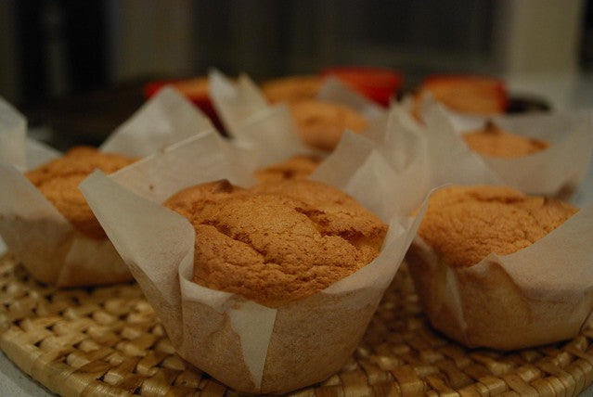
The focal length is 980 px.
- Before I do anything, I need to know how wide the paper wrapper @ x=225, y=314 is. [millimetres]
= 102
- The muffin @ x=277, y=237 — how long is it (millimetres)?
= 73
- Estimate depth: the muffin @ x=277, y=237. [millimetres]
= 317
